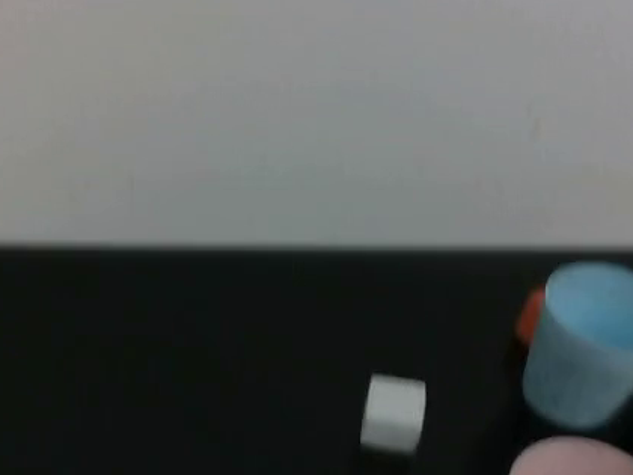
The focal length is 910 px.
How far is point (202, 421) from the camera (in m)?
0.552
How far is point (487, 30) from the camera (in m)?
0.581
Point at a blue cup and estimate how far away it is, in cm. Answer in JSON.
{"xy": [609, 326], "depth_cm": 56.2}
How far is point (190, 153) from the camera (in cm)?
62.3
